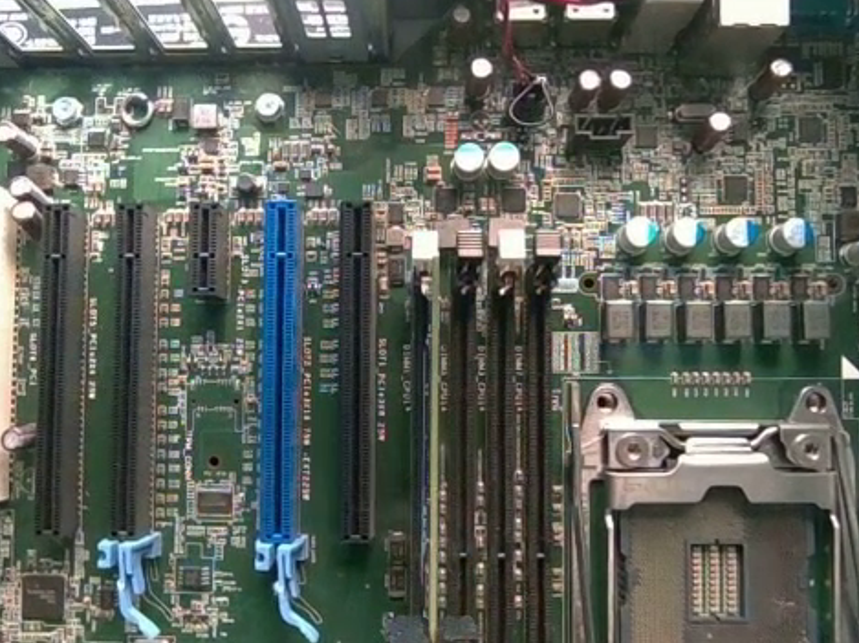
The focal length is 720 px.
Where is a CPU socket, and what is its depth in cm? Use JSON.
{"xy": [720, 555], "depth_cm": 19.1}
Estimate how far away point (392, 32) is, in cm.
20.2
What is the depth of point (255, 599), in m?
0.197
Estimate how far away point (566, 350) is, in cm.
19.8
